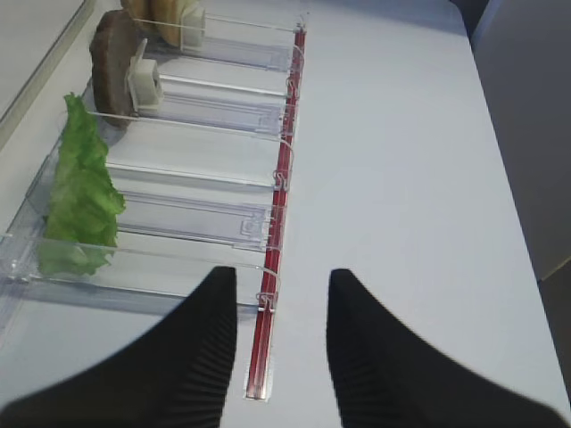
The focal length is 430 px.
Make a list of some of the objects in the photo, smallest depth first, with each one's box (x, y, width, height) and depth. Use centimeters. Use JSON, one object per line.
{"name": "green lettuce leaf", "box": [38, 94, 87, 181], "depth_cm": 25.8}
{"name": "brown patty", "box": [90, 10, 48, 118], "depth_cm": 31.7}

